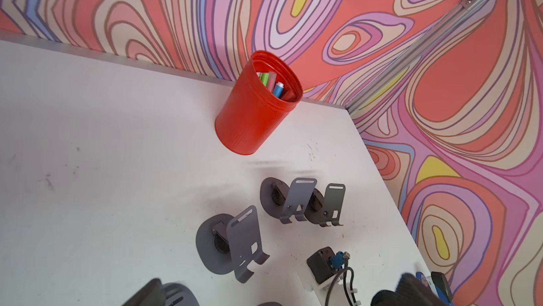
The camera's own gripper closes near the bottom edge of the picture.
how far is the grey phone stand located at column 228, row 236 off the gripper centerline, left or right?
=> Around 6 cm left.
The red pen cup sideways from the fingers: how far?
=> 3 cm left.
how far do the fingers have to go forward to get to the red pen cup
=> About 31 cm.
What distance along the pointing axis separates the jaws from the grey phone stand located at column 228, row 236?
=> Roughly 15 cm ahead of the tips.
